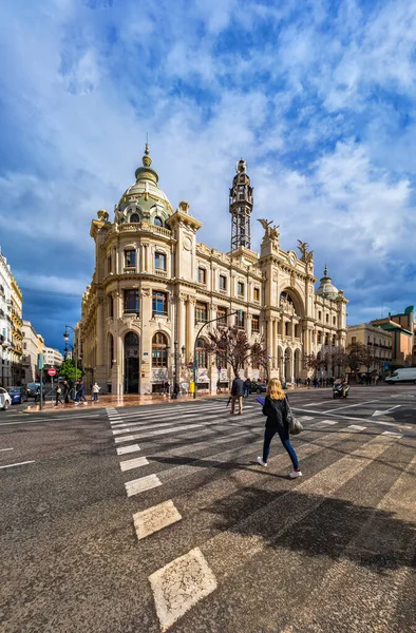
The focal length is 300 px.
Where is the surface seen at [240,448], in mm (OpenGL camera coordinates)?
(762, -3134, -7086)

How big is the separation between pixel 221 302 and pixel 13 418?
26925 millimetres

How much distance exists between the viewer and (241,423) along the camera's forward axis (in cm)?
1071

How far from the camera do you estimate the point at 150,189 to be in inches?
1406

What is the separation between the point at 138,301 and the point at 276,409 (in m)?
26.3

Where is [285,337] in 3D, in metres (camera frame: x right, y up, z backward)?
(11.95, -3.17, -46.12)

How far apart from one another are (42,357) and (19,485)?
1442cm

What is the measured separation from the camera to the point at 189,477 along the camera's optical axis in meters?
5.16

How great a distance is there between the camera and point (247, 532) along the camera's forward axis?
11.2ft

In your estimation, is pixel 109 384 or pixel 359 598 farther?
pixel 109 384

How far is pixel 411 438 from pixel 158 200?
110 ft

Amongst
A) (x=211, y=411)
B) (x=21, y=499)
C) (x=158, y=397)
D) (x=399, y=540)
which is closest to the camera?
(x=399, y=540)

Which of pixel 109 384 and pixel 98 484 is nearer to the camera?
pixel 98 484

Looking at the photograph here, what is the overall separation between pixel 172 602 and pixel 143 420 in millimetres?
9971

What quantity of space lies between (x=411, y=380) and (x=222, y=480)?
50.2 m

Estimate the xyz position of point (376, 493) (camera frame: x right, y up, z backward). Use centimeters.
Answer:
(256, -268, -455)

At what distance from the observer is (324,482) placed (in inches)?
195

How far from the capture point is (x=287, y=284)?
47.0m

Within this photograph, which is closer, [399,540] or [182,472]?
[399,540]

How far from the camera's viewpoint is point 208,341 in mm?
35250

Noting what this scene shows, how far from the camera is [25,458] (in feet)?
21.2

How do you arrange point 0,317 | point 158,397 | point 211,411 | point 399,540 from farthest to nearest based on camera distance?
point 0,317 → point 158,397 → point 211,411 → point 399,540

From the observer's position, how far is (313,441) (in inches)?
306
